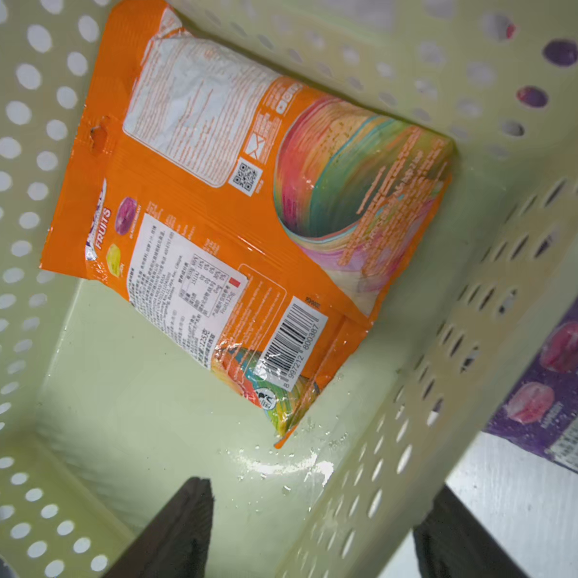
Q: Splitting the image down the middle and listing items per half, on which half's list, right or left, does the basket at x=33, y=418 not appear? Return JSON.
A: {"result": "right"}
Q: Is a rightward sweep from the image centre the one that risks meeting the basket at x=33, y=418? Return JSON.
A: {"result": "no"}
